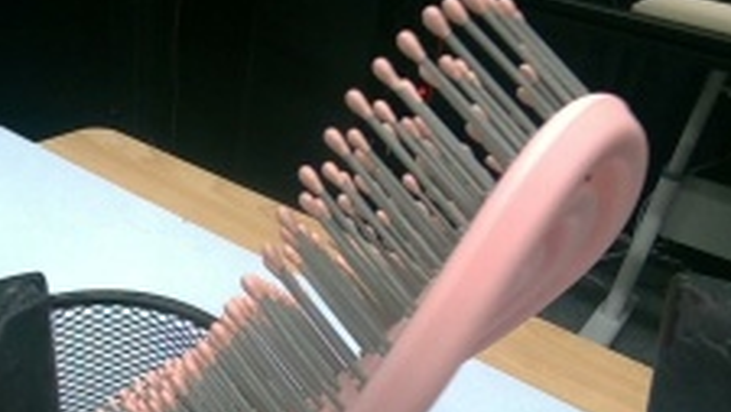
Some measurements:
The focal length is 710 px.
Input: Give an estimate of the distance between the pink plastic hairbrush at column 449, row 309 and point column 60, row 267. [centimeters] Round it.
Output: 36 cm
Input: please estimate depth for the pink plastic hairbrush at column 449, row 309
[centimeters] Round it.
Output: 7 cm
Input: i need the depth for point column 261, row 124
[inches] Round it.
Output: 68 in
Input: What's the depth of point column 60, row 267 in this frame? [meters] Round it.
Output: 0.38 m
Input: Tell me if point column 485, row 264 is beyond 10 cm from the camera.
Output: no
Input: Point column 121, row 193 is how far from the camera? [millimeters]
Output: 474 mm
